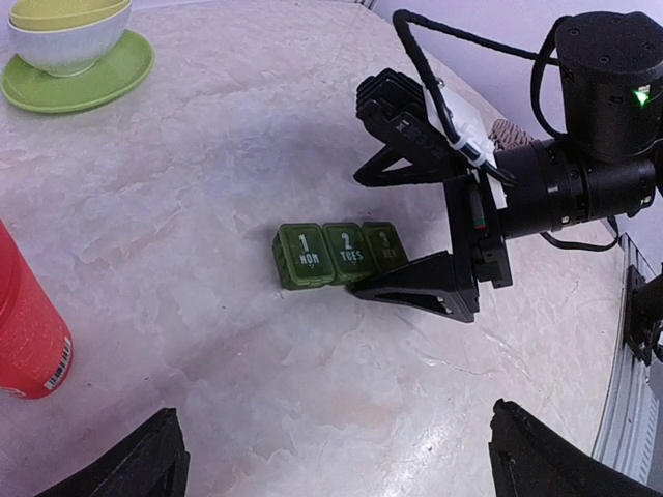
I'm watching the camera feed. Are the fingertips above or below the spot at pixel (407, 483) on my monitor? above
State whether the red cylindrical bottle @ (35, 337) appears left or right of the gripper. left
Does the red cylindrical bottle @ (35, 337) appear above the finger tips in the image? yes
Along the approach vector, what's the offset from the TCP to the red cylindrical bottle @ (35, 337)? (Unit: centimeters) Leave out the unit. 1.9
